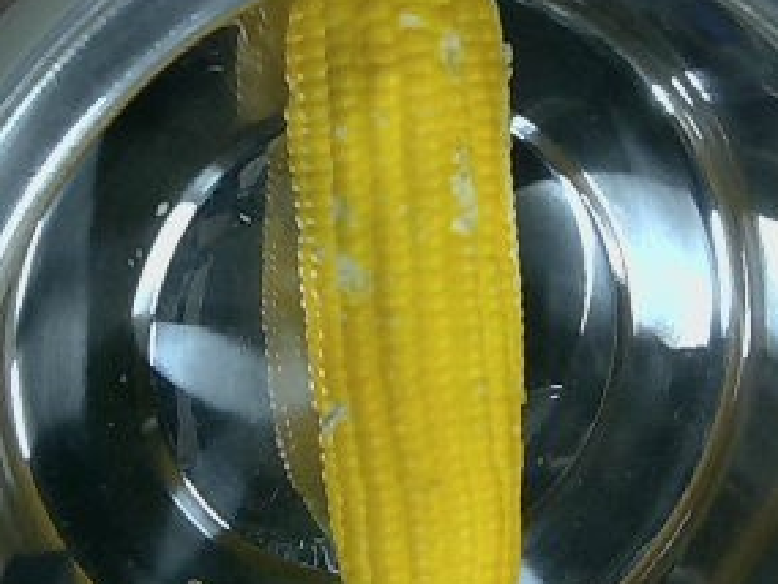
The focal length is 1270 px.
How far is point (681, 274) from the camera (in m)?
0.34
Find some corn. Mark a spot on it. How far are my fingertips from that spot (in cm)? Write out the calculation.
Where the fingertips would meet: at (452, 576), depth ≈ 16.0 cm
Corn: at (397, 88), depth ≈ 26.1 cm
Ahead = object depth - fingertip depth = 26.1 - 16.0 = 10.1 cm
Right of the fingertips ≈ -0.4 cm
Down from the fingertips ≈ -6.4 cm
Distance = √(ahead² + right² + down²) = √(10.1² + (-0.4)² + (-6.4)²) = 12.0 cm
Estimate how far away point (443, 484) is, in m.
0.28
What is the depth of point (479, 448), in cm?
27.6
